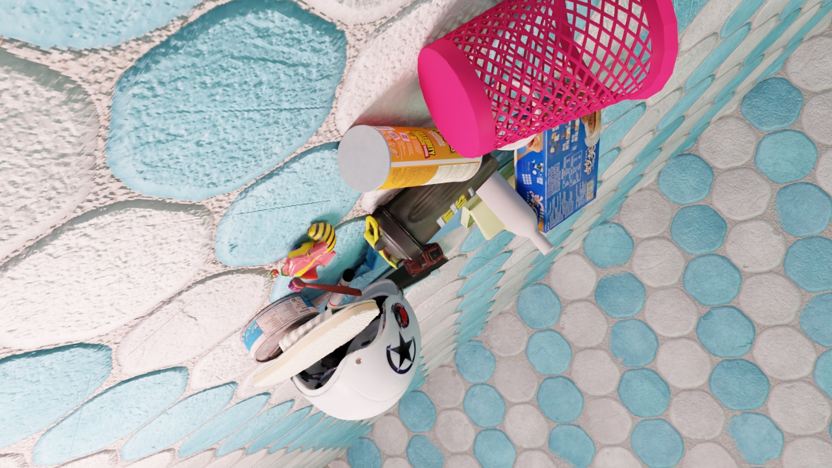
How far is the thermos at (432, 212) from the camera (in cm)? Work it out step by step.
Edge pixels: (487, 153), (391, 255)
Real span parallel to the image plane: about 20.9 cm
Span in the image = sqrt((487 - 391)^2 + (255 - 153)^2) = 140 px
Focal length: about 600 px
Depth = focal length * real span / span in the image = 600 * 20.9 / 140 = 89.6 cm
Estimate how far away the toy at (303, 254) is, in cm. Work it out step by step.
Edge pixels: (324, 221), (275, 277)
Real span parallel to the image plane: about 10.2 cm
Span in the image = sqrt((324 - 275)^2 + (277 - 221)^2) = 74 px
Depth = focal length * real span / span in the image = 600 * 10.2 / 74 = 82.7 cm
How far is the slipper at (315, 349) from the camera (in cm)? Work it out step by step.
Edge pixels: (252, 384), (376, 304)
Real span parallel to the image plane: about 23.8 cm
Span in the image = sqrt((376 - 252)^2 + (384 - 304)^2) = 148 px
Depth = focal length * real span / span in the image = 600 * 23.8 / 148 = 96.5 cm
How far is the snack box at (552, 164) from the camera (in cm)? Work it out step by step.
Edge pixels: (599, 110), (544, 232)
Real span parallel to the image plane: about 22.9 cm
Span in the image = sqrt((599 - 544)^2 + (232 - 110)^2) = 134 px
Depth = focal length * real span / span in the image = 600 * 22.9 / 134 = 102.5 cm
